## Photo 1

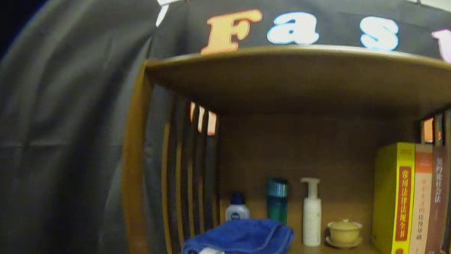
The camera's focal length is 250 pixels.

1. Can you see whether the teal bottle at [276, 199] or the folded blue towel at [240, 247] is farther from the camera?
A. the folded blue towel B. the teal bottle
B. the teal bottle
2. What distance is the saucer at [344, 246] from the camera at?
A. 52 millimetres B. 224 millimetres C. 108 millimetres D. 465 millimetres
D. 465 millimetres
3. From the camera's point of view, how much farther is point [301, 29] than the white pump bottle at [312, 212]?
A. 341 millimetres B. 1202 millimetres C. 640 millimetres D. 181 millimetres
C. 640 millimetres
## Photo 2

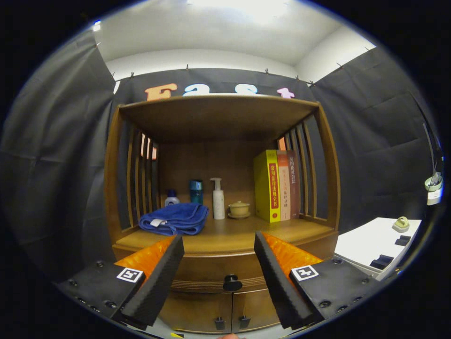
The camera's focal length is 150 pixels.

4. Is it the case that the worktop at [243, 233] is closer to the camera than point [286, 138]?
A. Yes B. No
A. Yes
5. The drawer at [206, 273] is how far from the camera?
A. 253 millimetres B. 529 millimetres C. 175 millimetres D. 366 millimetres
A. 253 millimetres
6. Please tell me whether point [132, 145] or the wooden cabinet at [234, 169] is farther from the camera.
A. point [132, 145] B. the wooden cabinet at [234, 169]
B. the wooden cabinet at [234, 169]
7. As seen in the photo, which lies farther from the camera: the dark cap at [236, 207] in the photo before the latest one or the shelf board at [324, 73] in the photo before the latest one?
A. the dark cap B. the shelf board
A. the dark cap
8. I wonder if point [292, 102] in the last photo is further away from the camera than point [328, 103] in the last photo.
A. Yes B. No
B. No
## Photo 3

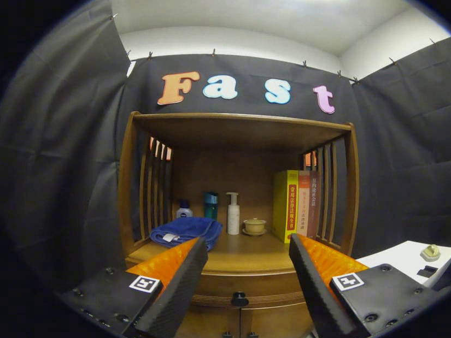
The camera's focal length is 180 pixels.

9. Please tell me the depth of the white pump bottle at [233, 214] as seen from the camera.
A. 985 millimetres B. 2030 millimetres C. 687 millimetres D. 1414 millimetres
C. 687 millimetres
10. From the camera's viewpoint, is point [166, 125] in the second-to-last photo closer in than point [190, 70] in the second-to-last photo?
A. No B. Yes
B. Yes
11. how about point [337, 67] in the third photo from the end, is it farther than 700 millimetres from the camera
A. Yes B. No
B. No
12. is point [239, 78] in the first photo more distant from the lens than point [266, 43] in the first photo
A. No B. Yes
A. No
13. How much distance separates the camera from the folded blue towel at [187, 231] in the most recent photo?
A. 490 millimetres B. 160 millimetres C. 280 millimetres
A. 490 millimetres
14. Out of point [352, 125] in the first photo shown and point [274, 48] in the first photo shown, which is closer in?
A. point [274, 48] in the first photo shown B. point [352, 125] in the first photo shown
A. point [274, 48] in the first photo shown
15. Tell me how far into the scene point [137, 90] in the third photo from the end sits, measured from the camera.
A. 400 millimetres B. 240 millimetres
A. 400 millimetres
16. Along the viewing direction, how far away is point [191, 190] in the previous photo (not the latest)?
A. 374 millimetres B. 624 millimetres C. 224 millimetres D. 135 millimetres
B. 624 millimetres
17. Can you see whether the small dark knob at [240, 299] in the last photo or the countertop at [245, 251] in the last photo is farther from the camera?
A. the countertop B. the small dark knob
A. the countertop
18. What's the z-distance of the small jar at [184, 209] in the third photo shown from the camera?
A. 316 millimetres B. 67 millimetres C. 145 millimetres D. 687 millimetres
D. 687 millimetres
